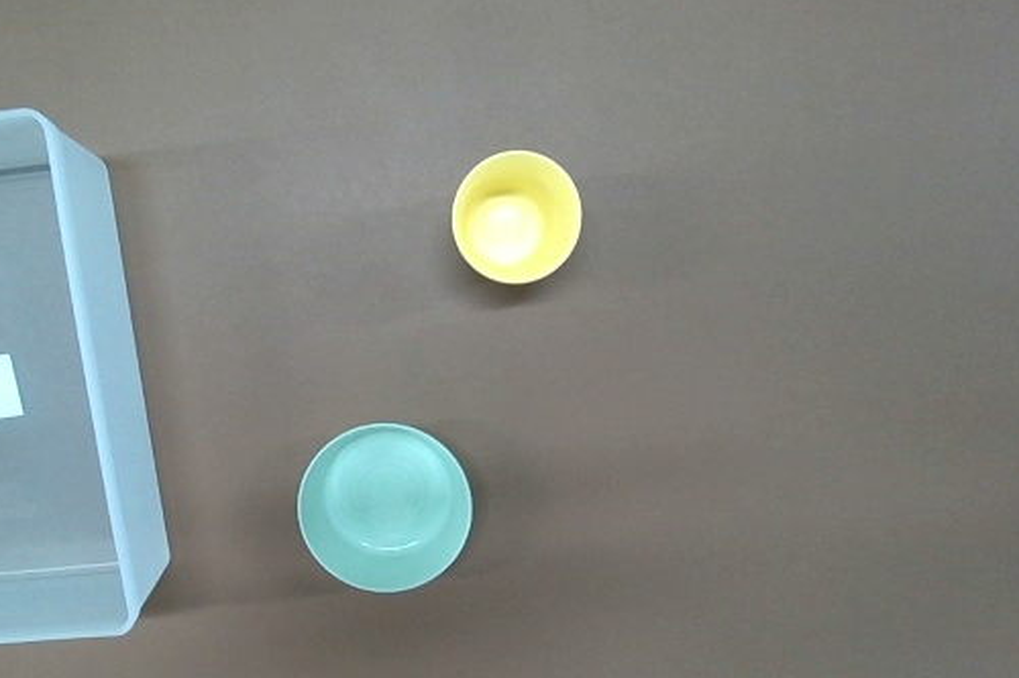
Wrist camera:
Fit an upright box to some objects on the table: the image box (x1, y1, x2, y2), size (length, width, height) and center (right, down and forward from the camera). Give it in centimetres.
1. yellow cup: [452, 151, 581, 285], [8.3, 7.8, 3.5], [0.1, -7.8, 54.2] cm
2. teal bowl: [298, 423, 473, 592], [12.2, 11.7, 2.0], [-8.8, 12.2, 55.9] cm

